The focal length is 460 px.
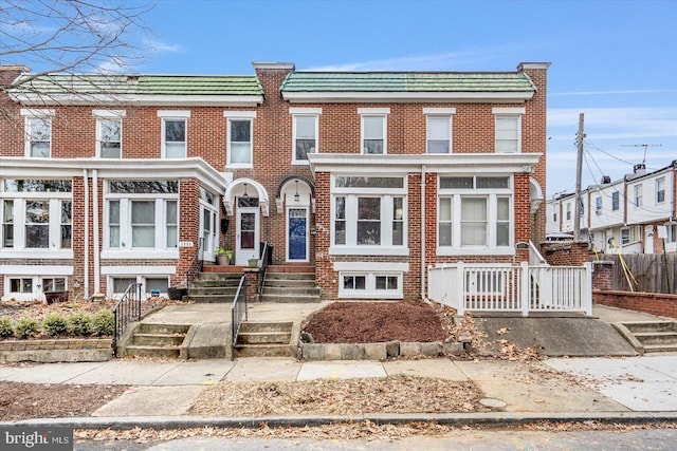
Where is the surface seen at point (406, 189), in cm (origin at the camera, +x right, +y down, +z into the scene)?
(203, -107, 1360)

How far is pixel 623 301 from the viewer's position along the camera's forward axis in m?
12.7

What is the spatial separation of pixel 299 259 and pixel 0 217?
30.4ft

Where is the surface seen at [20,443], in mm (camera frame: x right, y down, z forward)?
(-3517, 2411, 5066)

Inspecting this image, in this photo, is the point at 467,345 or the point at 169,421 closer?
the point at 169,421

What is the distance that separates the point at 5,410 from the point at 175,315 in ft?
16.4

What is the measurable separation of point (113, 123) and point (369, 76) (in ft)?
31.8

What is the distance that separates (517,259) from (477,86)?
7042mm

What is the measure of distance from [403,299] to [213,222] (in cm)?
692

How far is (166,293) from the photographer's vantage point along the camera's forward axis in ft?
43.9

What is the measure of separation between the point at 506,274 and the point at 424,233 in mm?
3466

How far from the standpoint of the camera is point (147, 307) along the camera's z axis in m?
11.4

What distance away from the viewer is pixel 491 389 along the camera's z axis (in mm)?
6613

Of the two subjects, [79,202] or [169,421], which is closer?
[169,421]

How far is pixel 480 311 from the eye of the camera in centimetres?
1004

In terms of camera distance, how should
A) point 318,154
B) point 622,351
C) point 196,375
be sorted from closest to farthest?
point 196,375 < point 622,351 < point 318,154

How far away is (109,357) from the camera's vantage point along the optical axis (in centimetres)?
877

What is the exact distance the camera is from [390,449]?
15.8 feet

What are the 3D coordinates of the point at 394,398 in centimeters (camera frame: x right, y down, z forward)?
(74, 233, 614)

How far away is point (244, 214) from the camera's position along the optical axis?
16.7 m

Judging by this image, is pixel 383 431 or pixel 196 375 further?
pixel 196 375

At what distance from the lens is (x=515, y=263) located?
13.3 m

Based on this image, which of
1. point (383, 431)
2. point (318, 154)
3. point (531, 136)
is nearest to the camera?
point (383, 431)
